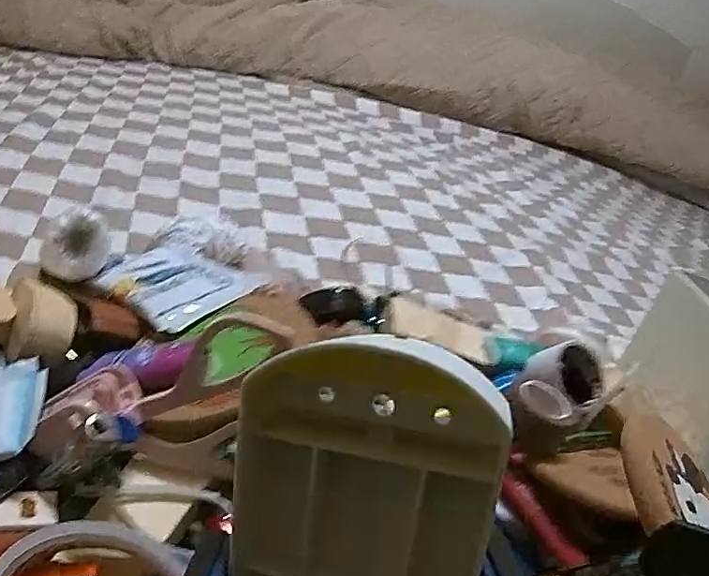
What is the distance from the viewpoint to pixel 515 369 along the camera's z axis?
0.33 m

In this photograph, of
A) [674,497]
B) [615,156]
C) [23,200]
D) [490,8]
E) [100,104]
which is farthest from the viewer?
[490,8]

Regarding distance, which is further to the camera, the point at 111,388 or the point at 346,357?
the point at 111,388

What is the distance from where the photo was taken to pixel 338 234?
52.6 centimetres

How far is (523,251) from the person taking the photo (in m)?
0.61

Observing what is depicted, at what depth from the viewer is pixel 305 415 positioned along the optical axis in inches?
3.59

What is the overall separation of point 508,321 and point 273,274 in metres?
0.20

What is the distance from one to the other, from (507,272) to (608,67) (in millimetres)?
934

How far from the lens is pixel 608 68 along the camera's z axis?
1199mm

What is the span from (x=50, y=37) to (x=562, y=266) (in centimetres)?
84.4

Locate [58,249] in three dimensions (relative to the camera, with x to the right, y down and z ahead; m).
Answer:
(-0.167, -0.028, 0.300)

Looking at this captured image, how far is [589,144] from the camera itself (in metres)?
1.09

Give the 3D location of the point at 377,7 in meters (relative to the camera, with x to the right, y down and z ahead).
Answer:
(0.046, -0.559, 1.045)

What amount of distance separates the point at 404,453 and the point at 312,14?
1.04 metres

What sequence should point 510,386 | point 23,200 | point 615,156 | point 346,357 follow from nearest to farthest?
point 346,357
point 510,386
point 23,200
point 615,156

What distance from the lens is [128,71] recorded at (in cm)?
82.2

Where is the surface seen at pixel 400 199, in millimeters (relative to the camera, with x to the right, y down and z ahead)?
(50, -100, 638)

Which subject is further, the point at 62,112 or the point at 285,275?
the point at 62,112

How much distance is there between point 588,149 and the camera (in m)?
1.11

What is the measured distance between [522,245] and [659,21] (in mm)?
1179

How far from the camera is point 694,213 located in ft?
3.69

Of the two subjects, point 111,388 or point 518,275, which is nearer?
point 111,388

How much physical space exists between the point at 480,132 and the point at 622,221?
30.8cm
